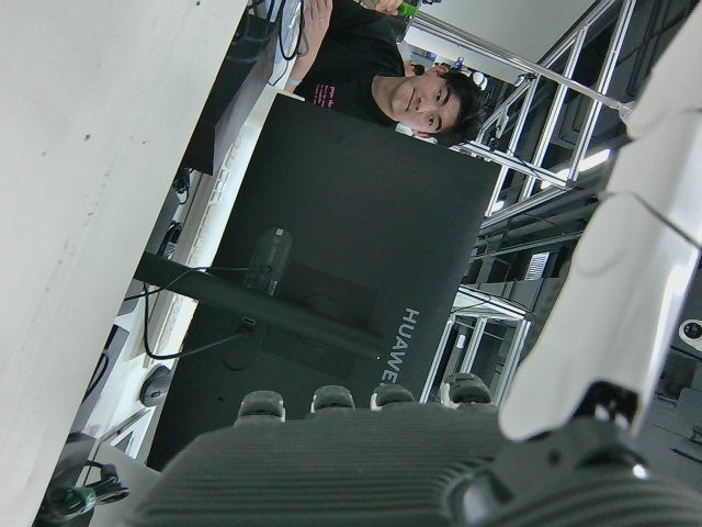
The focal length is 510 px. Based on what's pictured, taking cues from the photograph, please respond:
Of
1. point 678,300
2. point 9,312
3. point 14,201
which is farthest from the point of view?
point 9,312

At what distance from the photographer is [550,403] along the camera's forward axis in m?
0.080

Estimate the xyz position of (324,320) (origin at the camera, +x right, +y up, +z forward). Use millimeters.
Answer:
(-32, -60, 579)

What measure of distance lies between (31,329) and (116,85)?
164mm

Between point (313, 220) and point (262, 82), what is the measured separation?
0.679ft

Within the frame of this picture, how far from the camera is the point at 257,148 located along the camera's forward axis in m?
0.666

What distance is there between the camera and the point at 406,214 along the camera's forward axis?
65.4 centimetres

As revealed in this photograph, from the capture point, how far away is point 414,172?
2.157ft

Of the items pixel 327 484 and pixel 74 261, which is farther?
pixel 74 261

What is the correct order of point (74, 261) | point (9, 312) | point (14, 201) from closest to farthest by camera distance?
1. point (14, 201)
2. point (9, 312)
3. point (74, 261)

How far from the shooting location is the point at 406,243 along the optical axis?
0.653 meters

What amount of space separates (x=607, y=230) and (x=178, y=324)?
2.760ft

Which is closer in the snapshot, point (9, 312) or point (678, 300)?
point (678, 300)

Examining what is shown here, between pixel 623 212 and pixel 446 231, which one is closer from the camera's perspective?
pixel 623 212

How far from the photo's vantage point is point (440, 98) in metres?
1.320

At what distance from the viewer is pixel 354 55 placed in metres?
1.426

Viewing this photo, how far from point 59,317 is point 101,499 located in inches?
14.60

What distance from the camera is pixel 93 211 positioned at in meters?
0.347

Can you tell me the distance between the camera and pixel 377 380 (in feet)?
2.115

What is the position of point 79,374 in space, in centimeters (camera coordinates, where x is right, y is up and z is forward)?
(-22.6, -8.9, 42.1)

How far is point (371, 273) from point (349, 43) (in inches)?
39.51

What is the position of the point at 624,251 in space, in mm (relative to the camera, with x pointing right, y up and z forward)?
(41, 2, 77)

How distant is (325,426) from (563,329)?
0.048m
